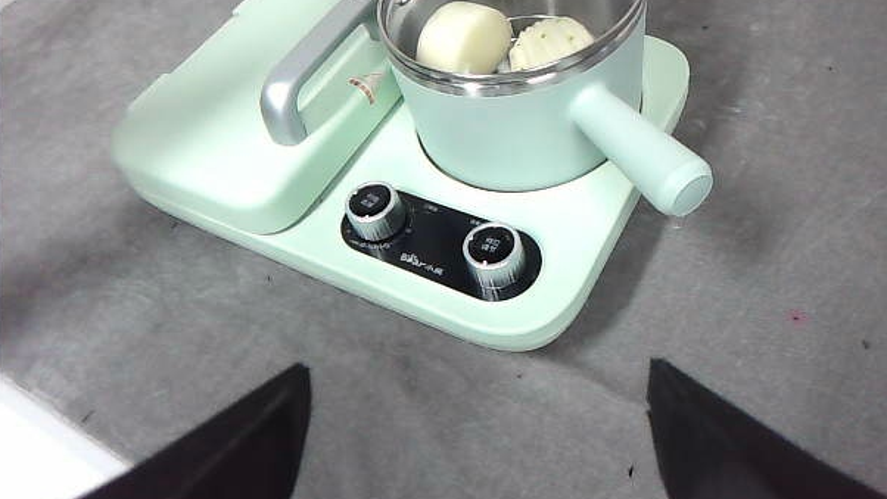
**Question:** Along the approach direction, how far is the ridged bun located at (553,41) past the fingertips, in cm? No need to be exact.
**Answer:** roughly 30 centimetres

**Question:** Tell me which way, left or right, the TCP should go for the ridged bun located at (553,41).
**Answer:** right

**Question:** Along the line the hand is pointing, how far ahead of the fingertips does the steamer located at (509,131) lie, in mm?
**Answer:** roughly 259 millimetres

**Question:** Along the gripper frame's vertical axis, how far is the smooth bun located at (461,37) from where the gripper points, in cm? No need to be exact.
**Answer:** 3 centimetres up

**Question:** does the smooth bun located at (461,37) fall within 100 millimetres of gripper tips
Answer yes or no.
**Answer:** no

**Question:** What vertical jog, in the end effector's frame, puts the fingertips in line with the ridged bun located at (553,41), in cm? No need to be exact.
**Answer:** 3 centimetres up

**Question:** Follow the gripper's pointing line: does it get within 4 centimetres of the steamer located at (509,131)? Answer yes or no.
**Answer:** yes

